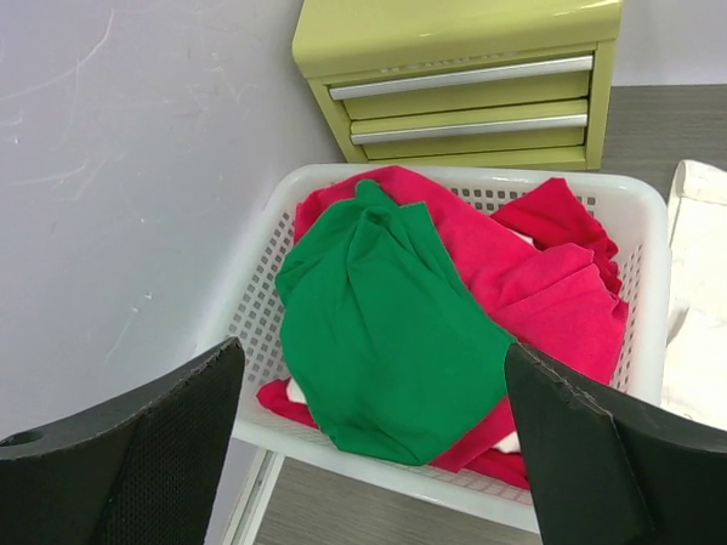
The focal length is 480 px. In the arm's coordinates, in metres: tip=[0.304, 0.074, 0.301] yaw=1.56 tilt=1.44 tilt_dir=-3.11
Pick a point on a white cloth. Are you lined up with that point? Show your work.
White cloth: at (721, 351)
Where the gripper would land if it went straight down: (469, 478)
Gap right in the picture ≈ 0.200 m
Gap up in the picture ≈ 0.094 m
Picture right, in the arm's axes = (cos(yaw), sin(yaw)) = (cos(1.56), sin(1.56)) = (0.011, 1.000)
Picture up, in the arm's axes = (-sin(yaw), cos(yaw)) = (-1.000, 0.011)
Move = gap right × picture right + gap up × picture up = 0.200 × (0.011, 1.000) + 0.094 × (-1.000, 0.011) = (-0.092, 0.201) m
Target = tip + move = (0.304, 0.074) + (-0.092, 0.201) = (0.212, 0.275) m
Distance to move = √((-0.092)² + 0.201²) = 0.221 m
Lined up (within 0.02 m)? 0.221 ≥ 0.02, so no
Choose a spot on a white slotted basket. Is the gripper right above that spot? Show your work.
White slotted basket: at (629, 209)
Where the gripper would land if it went straight down: (469, 478)
Gap right in the picture ≈ 0.142 m
Gap up in the picture ≈ 0.181 m
Picture right, in the arm's axes = (cos(yaw), sin(yaw)) = (cos(1.56), sin(1.56)) = (0.011, 1.000)
Picture up, in the arm's axes = (-sin(yaw), cos(yaw)) = (-1.000, 0.011)
Move = gap right × picture right + gap up × picture up = 0.142 × (0.011, 1.000) + 0.181 × (-1.000, 0.011) = (-0.179, 0.144) m
Target = tip + move = (0.304, 0.074) + (-0.179, 0.144) = (0.125, 0.218) m
Distance to move = √((-0.179)² + 0.144²) = 0.230 m
Lined up (within 0.02 m)? 0.230 ≥ 0.02, so no
